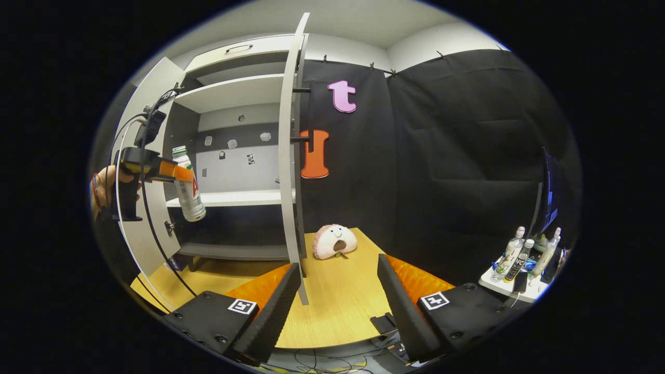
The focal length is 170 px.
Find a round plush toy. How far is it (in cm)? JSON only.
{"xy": [335, 240], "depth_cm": 68.5}
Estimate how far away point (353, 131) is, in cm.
97.8
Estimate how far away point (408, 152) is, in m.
1.000
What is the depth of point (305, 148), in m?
0.884
